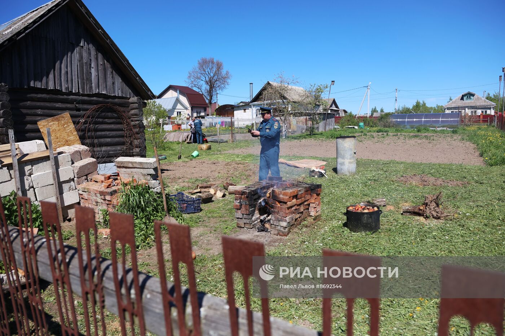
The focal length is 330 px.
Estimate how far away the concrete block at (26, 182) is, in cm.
624.2
